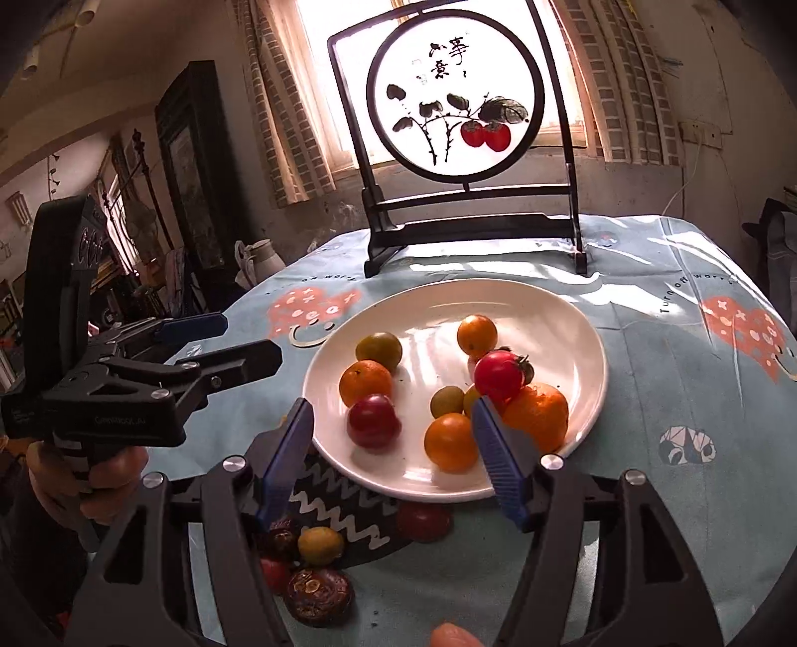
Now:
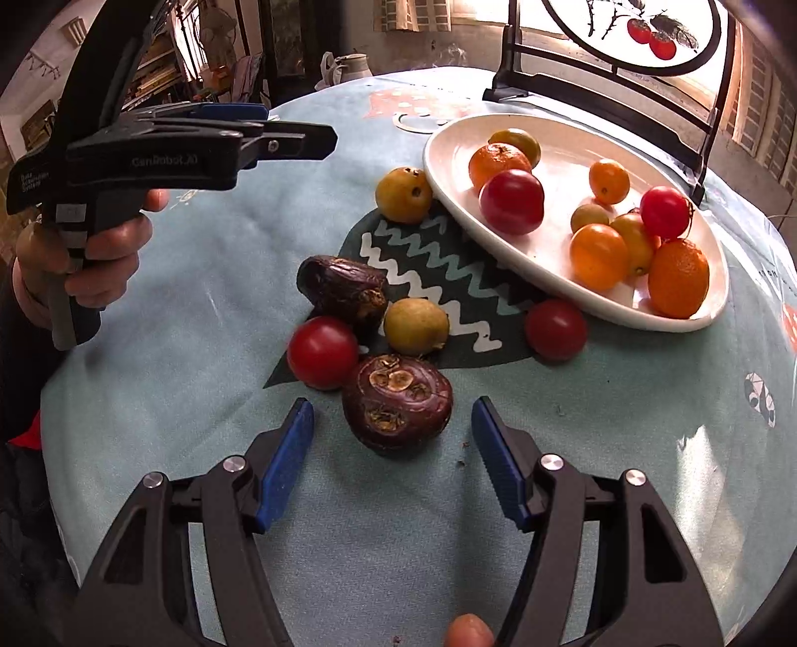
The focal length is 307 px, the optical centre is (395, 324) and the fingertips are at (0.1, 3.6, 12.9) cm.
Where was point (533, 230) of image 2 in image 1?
[397, 436]
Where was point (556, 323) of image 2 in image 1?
[419, 520]
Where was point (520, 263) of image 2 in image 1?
[373, 488]
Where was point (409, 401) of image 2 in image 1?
[319, 597]
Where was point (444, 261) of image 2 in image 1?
[338, 483]
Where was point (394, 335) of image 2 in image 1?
[305, 556]
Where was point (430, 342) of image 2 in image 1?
[330, 555]
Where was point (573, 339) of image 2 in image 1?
[436, 526]
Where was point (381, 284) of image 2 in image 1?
[287, 525]
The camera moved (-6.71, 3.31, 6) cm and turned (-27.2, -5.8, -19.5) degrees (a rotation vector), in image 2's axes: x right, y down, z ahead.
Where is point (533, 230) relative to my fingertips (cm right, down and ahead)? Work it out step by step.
In image 1: (397, 436)
Lens distortion: too large to triangulate
Estimated depth ~ 16.1 cm
Right of the camera ~ 8.1 cm
Down from the camera ~ -5.5 cm
From the fingertips = (right, down, depth) - fingertips = (8.1, -5.5, 16.1) - (0.1, 3.6, 12.9) = (8.0, -9.1, 3.2) cm
Is that point where the fingertips would close? no
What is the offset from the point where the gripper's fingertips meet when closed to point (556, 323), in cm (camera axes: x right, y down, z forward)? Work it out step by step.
In image 1: (419, 520)
Lens distortion: too large to triangulate
Estimated depth ~ 12.1 cm
Right of the camera ~ 7.1 cm
Down from the camera ~ 0.0 cm
From the fingertips = (right, down, depth) - fingertips = (7.1, 0.0, 12.1) - (0.1, 3.6, 12.9) = (7.0, -3.6, -0.8) cm
Is that point where the fingertips would close? no
